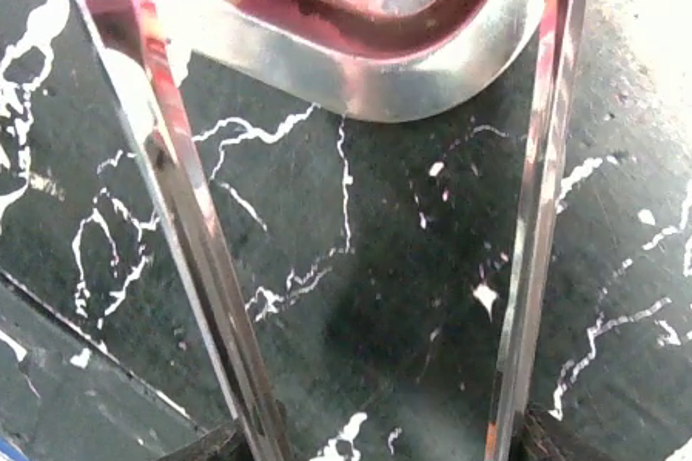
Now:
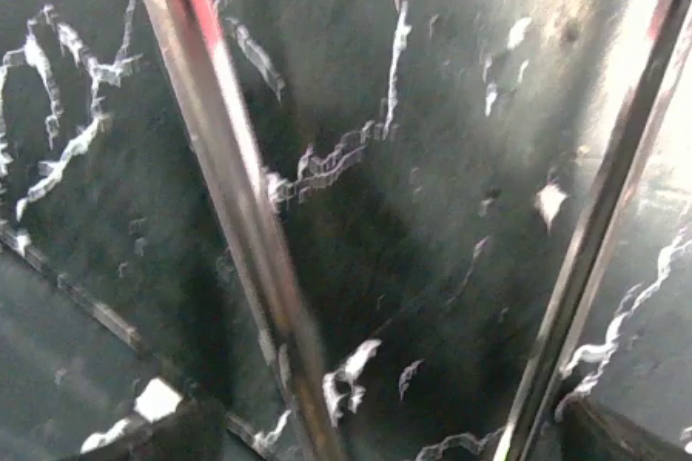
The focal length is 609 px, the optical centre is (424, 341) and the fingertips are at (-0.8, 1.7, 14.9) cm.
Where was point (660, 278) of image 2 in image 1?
[590, 354]
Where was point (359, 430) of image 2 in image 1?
out of view
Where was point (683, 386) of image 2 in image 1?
[630, 444]
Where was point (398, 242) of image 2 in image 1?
[369, 335]
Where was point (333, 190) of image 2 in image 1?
[314, 300]
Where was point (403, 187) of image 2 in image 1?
[366, 293]
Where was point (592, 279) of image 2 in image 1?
[525, 345]
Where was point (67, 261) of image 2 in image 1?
[133, 361]
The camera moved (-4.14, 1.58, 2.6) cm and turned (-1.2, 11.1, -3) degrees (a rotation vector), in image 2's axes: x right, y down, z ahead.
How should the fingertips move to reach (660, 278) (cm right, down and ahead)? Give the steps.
Same point in image 1: (590, 354)
Lens distortion: small
Without the rotation = (590, 354) rotated by (1.2, -11.1, 3) degrees = (468, 346)
Disparity in x = 468 - 660 = -192 px
Pixels from centre = 468 - 424 = 44 px
Depth = (focal length * move right - pixels from centre * move ahead) / disparity = (609 * (-4.14) - 44 * 2.6) / (-192) = (-2521.26 - 114.4) / (-192) = -2635.66 / (-192) = 13.7 cm
Right of the camera = (x - centre x) * depth / focal length = (660 - 424) * 13.7 / 609 = 5.3 cm
Down from the camera = (y - centre y) * depth / focal length = (278 - 341) * 13.7 / 609 = -1.4 cm
From the fingertips = (right, down, depth) - fingertips = (5.3, -1.4, 13.7) - (-0.8, 1.7, 14.9) = (6.1, -3.1, -1.2) cm
Between the fingers? no
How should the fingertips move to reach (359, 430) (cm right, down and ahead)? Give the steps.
Same point in image 1: out of view, so can't triangulate
Depth ~ 15.8 cm
Right of the camera = (x - centre x) * depth / focal length = (359 - 424) * 15.8 / 609 = -1.7 cm
Down from the camera = (y - centre y) * depth / focal length = (430 - 341) * 15.8 / 609 = 2.3 cm
From the fingertips = (right, down, depth) - fingertips = (-1.7, 2.3, 15.8) - (-0.8, 1.7, 14.9) = (-0.9, 0.6, 0.9) cm
Between the fingers? maybe
